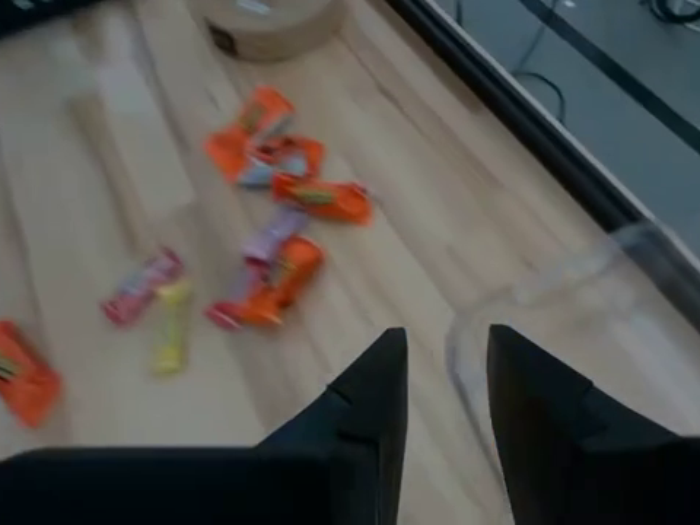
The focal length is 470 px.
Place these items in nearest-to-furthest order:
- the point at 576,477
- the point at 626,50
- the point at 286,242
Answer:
the point at 576,477 < the point at 286,242 < the point at 626,50

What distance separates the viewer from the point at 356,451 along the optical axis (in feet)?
0.18

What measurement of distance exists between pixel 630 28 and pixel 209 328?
1.88 metres

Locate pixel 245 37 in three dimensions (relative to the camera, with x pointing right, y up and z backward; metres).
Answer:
(-0.094, 0.205, -0.439)

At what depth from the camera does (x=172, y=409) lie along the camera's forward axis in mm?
314

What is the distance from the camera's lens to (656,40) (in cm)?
155.4

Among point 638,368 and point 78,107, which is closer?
point 638,368

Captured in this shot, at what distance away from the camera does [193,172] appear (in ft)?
1.33

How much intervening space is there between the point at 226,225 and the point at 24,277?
15.6 centimetres

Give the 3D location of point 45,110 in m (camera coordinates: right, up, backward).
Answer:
(-0.281, 0.141, -0.463)

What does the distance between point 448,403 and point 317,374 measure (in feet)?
0.28

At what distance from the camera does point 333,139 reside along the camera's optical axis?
40.5cm

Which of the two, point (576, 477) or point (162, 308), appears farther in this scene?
point (162, 308)

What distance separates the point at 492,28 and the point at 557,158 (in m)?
1.56

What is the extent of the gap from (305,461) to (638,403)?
309 mm

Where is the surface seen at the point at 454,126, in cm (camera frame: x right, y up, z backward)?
(8.9, 11.6, -39.7)

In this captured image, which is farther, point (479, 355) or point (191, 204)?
point (191, 204)

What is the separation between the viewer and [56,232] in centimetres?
39.3

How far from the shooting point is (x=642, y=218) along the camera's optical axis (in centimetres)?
31.7

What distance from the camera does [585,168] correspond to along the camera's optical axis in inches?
13.44

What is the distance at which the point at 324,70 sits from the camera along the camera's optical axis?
17.53 inches

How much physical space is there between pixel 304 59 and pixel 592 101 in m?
1.34

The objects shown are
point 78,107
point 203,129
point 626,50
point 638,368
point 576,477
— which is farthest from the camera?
point 626,50
